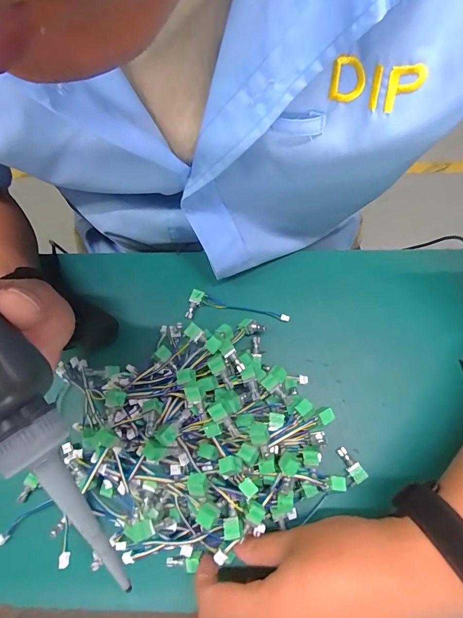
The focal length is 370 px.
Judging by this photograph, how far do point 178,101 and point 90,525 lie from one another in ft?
0.82

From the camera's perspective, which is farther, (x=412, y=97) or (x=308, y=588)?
(x=308, y=588)

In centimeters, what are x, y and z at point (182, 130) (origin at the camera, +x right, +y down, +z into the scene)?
(-3.4, -12.6, 25.9)

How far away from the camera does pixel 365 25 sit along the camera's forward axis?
0.509ft

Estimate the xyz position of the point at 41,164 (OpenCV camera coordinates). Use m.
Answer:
(-0.141, -0.107, 0.273)

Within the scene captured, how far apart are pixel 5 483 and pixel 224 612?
1.143ft

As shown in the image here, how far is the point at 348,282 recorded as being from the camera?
371 millimetres

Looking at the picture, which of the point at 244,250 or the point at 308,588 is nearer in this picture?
the point at 308,588

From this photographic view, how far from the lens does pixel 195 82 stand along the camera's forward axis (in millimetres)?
235

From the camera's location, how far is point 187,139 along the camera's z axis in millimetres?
263

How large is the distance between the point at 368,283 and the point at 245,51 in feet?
0.81

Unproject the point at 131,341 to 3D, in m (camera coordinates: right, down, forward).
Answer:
(-0.094, 0.031, 0.345)

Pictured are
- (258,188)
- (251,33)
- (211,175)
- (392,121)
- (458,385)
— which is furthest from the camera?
(458,385)

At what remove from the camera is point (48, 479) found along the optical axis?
0.15 metres

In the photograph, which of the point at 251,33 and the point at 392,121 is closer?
the point at 251,33

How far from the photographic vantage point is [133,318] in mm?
355

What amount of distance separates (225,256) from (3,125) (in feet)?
0.59

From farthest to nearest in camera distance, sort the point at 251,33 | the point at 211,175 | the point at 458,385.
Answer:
the point at 458,385 → the point at 211,175 → the point at 251,33

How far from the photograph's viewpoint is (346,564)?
0.687 ft

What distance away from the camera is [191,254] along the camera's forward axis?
0.38m

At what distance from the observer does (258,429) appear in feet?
0.85

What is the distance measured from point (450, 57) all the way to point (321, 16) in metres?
0.06

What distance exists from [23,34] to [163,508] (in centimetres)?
28.6
